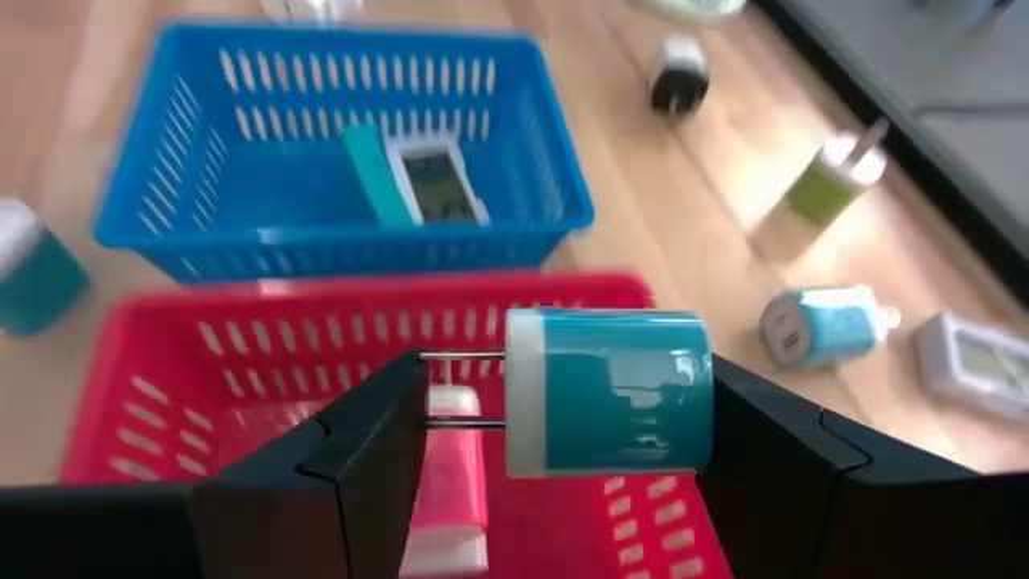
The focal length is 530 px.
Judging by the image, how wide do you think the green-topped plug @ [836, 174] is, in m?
~0.029 m
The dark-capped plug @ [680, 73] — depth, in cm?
~29.3 cm
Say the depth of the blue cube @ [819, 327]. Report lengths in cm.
~20.8 cm
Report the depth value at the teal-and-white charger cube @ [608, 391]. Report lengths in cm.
~8.4 cm
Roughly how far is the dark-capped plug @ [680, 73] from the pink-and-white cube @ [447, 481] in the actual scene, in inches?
~10.1 in
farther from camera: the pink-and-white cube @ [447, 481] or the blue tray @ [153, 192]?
The blue tray
